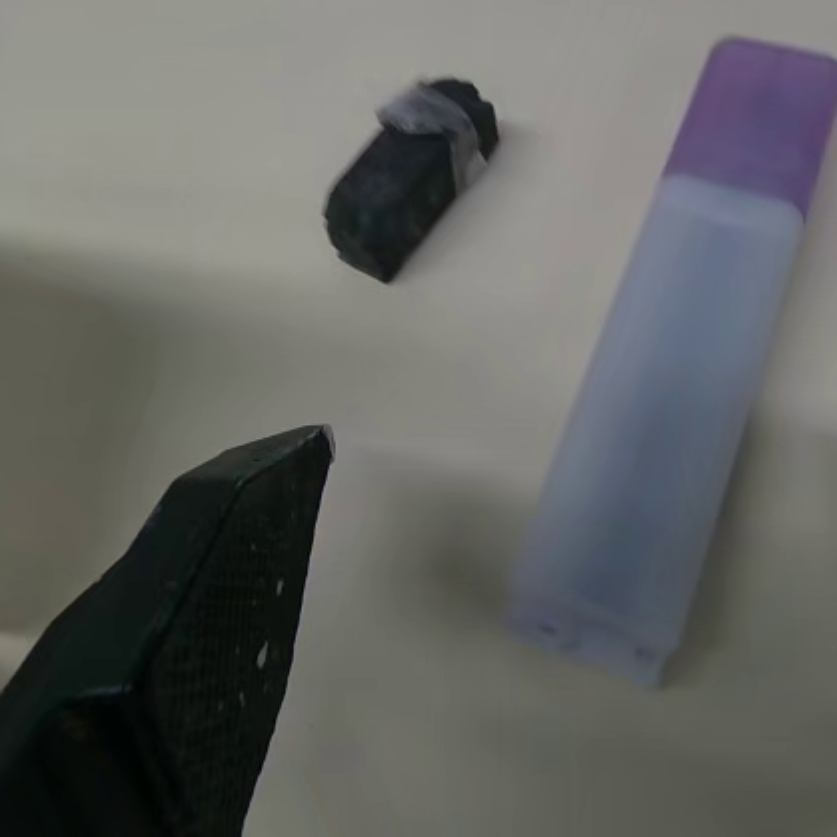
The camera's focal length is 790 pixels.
Q1. Say the depth of the tiny black stub.
A: 7 cm
B: 4 cm
C: 14 cm
A1. C

Q2. Looking at the picture, what's the actual width of the tiny black stub? A rough figure will do.
A2. 2 cm

Q3. What distance is there between the tiny black stub and the purple cap?
A: 4 cm
B: 2 cm
C: 6 cm
A3. C

